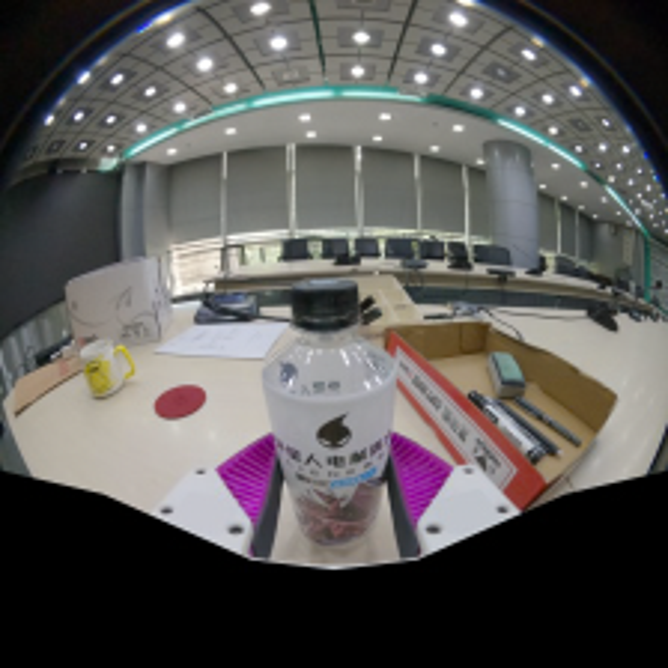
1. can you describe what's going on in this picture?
it's a wide fisheye view of a big meeting room, with lots of ceiling lights and rows of dark chairs at the back. a gripper with purple ribbed pads is around a clear bottle with a dark cap at a pale table. a mug, some papers and an open box with pens in it are also on the table.
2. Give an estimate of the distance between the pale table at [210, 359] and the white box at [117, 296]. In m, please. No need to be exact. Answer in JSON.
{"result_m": 0.3}
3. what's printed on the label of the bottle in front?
it has a dark drop-shaped logo with chinese characters under it.
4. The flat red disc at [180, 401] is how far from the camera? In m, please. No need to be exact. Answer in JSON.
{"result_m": 0.3}
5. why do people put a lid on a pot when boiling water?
to keep the heat in so it boils faster
